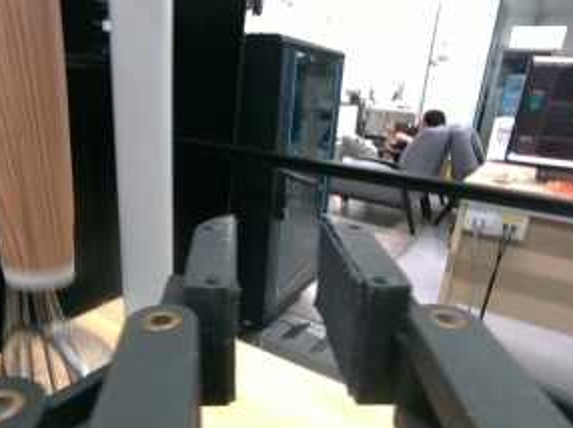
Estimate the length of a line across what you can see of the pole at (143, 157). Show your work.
True size ~ 1.8 cm
Edges: (117, 157), (171, 157)
Apparent size = 171 - 117 = 54 px
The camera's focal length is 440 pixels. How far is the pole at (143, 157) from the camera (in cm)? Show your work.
Depth = focal length * true size / apparent size = 440 * 1.8 / 54 = 14.7 cm
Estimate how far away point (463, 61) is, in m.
3.998
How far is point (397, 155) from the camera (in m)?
3.504
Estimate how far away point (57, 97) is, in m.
0.104
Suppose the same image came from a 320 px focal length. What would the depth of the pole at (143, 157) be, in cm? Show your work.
Depth = focal length * true size / apparent size = 320 * 1.8 / 54 = 10.7 cm
